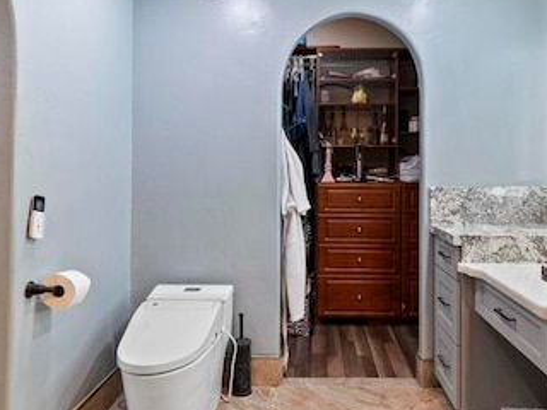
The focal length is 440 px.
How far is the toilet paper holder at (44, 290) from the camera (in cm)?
162.2
